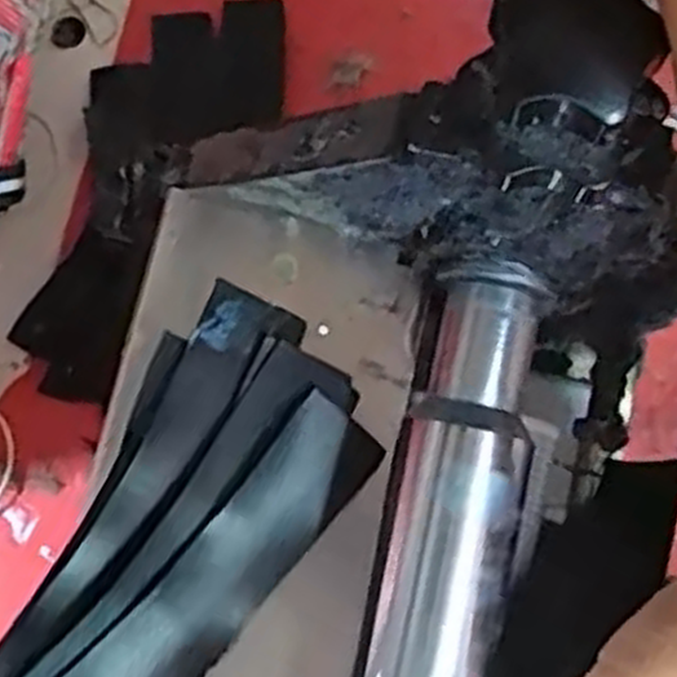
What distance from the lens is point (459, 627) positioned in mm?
286

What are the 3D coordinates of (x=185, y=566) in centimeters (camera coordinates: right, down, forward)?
(-4.8, 7.2, 31.6)

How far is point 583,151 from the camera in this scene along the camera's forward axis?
0.215 m

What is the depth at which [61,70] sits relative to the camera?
0.577m

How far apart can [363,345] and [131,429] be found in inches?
3.31

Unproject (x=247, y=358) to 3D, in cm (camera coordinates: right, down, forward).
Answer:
(-3.1, 0.7, 33.8)

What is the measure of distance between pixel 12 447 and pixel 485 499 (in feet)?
1.004

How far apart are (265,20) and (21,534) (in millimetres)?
310

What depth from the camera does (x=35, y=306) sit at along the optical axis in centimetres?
54.0

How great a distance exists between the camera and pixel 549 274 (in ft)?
0.974

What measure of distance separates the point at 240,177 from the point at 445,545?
0.133m

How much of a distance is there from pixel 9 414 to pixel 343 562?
0.200 m

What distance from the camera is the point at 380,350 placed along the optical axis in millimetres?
342

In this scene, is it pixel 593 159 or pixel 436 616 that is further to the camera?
pixel 436 616

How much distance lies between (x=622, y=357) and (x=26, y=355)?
1.091 feet

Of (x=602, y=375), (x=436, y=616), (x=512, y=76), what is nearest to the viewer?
(x=512, y=76)

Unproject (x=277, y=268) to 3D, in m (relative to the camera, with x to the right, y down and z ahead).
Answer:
(-0.021, -0.025, 0.348)

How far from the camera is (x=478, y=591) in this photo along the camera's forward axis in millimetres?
287

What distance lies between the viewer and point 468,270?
0.304m

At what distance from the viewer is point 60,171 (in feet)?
1.871

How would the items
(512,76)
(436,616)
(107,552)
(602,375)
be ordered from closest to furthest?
(512,76) → (436,616) → (107,552) → (602,375)

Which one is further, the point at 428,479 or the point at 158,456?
the point at 158,456
